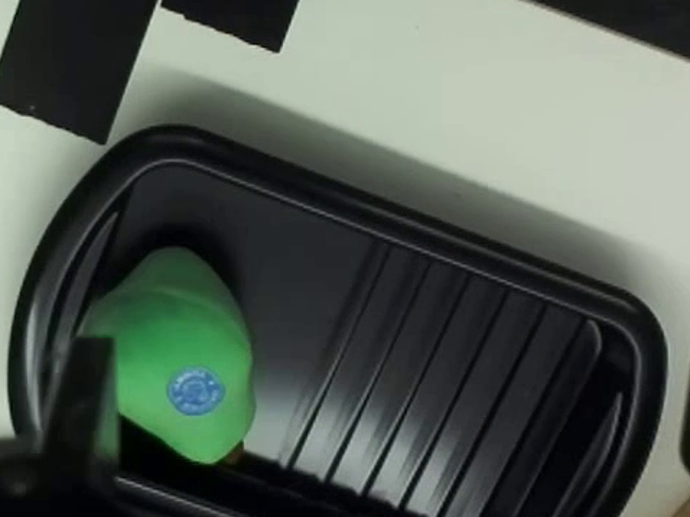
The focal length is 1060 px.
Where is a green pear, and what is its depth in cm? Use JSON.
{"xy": [188, 328], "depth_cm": 38.0}
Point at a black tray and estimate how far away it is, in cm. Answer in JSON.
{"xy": [462, 366], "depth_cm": 44.1}
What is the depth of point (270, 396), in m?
0.446
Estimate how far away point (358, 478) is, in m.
0.456
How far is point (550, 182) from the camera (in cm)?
42.7
